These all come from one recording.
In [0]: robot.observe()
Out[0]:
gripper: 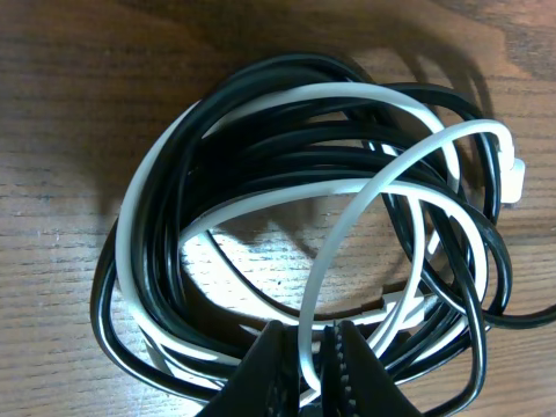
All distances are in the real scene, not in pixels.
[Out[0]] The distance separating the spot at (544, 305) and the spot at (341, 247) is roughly 11.1 cm.
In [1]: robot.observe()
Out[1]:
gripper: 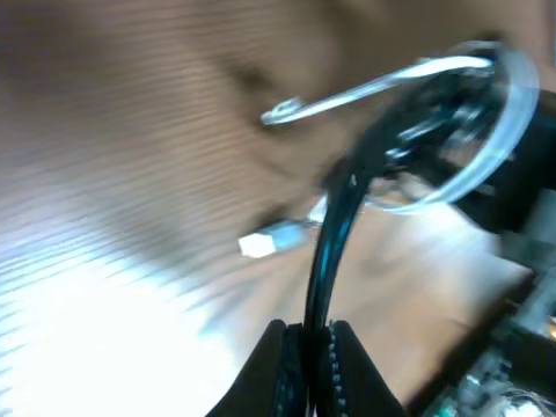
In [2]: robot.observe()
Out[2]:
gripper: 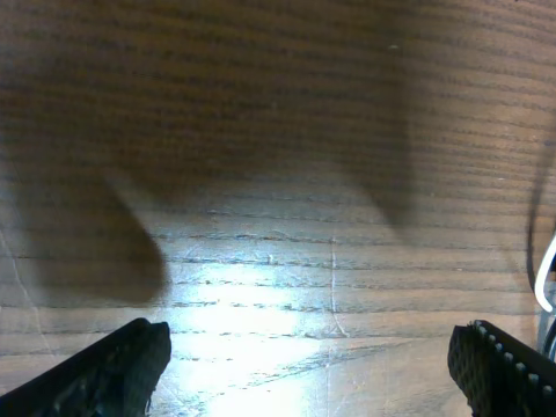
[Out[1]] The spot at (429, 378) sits 36.9 cm from the camera.
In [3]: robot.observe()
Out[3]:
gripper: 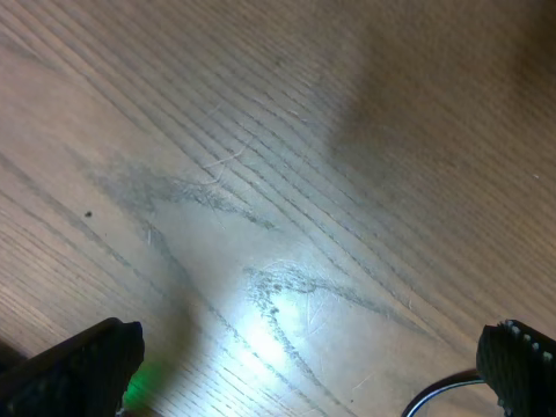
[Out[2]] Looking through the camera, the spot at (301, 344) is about 12.5 cm away.
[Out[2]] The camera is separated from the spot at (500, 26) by 10.3 cm.
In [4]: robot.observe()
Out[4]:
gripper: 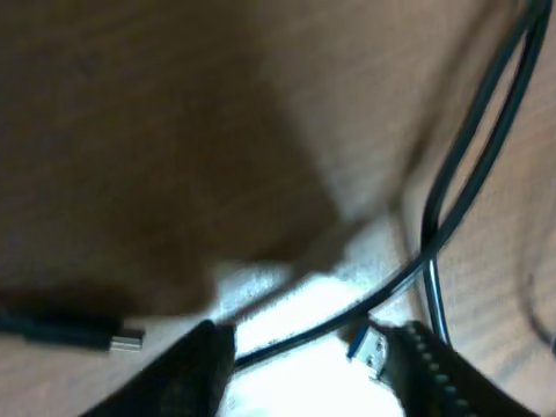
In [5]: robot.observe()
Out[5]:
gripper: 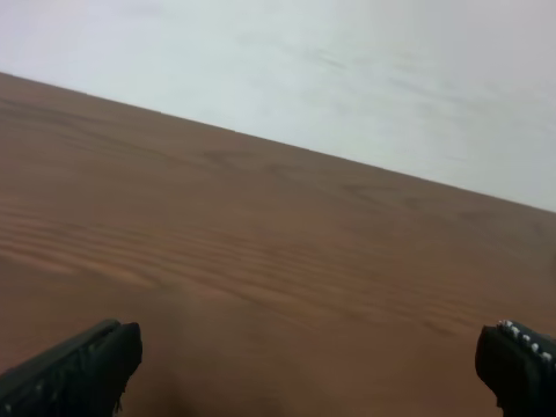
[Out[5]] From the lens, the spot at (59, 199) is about 36.8 cm away.
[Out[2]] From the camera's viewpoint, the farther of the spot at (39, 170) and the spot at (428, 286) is the spot at (428, 286).
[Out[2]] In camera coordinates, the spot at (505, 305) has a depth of 13.9 cm.
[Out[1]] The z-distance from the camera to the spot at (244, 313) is 24.0 cm.
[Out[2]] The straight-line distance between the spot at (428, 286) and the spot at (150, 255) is 9.1 cm.
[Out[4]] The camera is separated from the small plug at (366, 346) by 12.1 cm.
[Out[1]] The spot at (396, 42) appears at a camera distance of 28.6 cm.
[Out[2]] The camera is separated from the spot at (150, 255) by 10.6 cm.
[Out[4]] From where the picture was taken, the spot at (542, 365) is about 14.3 cm away.
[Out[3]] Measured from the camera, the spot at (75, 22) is 19.9 cm away.
